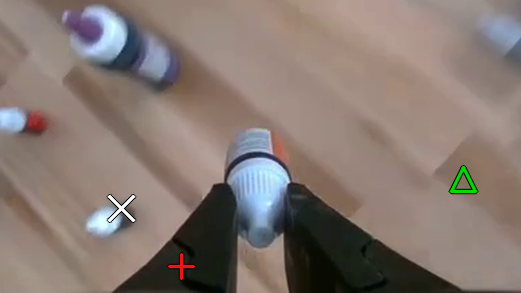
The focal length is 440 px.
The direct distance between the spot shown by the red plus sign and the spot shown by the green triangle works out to 10.3 inches.
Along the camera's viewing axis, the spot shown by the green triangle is 11.3 inches out.
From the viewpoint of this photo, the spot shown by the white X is 12.6 inches away.
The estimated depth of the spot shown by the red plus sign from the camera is 2.6 inches.
